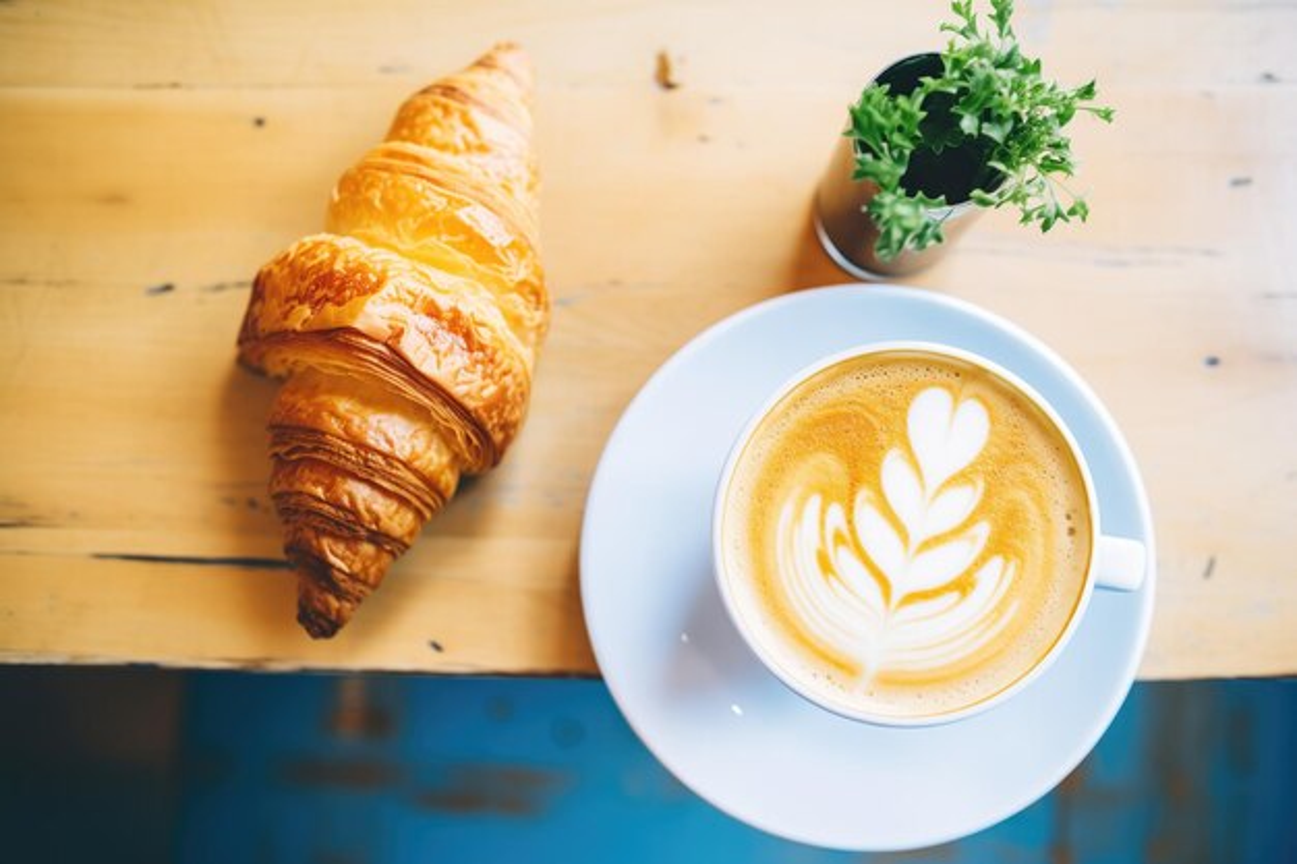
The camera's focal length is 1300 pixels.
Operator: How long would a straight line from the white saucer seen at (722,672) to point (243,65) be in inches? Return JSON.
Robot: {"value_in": 9.4}
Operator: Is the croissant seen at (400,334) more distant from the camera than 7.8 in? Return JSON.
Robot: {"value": true}
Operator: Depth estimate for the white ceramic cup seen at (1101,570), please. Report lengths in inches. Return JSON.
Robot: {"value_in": 13.0}
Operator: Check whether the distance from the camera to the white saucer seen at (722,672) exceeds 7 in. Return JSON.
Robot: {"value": true}
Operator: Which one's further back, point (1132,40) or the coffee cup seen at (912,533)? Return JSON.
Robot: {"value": "point (1132,40)"}
